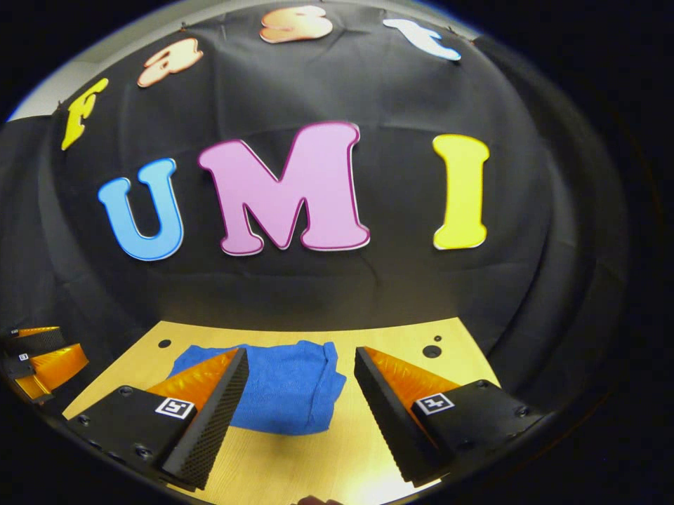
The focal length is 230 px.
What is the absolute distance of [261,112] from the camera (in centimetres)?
36.4

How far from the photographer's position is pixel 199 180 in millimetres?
421

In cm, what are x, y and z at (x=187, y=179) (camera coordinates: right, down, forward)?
(-34.1, -20.2, 41.4)

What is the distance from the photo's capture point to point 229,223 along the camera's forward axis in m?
0.48

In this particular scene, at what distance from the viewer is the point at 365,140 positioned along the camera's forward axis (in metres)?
0.41

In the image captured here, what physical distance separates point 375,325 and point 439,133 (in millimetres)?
623

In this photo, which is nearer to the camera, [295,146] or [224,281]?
[295,146]

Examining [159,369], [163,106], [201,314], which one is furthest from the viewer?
[201,314]

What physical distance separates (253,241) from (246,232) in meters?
0.03

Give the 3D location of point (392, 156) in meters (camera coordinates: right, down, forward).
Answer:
(0.124, -0.225, 0.425)

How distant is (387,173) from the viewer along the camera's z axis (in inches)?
17.40

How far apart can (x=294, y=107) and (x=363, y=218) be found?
31.0 cm

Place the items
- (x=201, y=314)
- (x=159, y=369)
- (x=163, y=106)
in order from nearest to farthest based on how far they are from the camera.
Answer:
(x=163, y=106), (x=159, y=369), (x=201, y=314)

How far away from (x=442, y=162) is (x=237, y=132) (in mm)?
448

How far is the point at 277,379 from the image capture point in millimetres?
457

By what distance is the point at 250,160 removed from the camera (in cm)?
40.7

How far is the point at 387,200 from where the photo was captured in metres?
0.47

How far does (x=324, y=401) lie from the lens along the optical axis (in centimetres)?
38.3

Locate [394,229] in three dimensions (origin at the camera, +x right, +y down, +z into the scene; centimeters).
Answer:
(13.2, -6.0, 50.2)

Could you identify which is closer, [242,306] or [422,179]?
[422,179]

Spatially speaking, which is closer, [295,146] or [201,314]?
[295,146]

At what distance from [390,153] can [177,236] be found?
0.56 m

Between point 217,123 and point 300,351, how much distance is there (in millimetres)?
687
